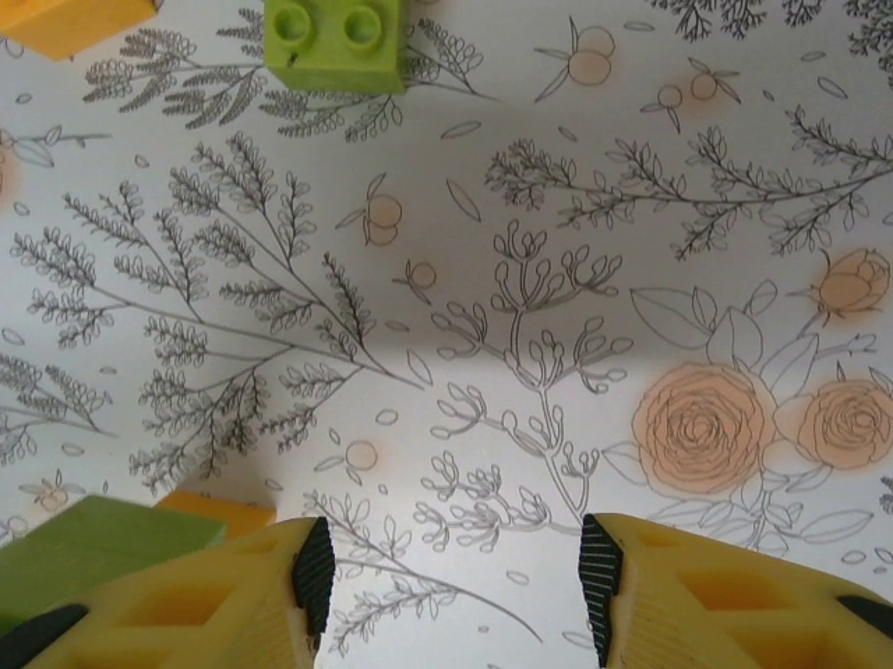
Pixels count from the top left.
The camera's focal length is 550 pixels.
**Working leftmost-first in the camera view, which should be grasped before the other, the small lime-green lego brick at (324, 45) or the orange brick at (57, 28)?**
the orange brick

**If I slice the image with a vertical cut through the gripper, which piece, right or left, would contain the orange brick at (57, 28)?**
left

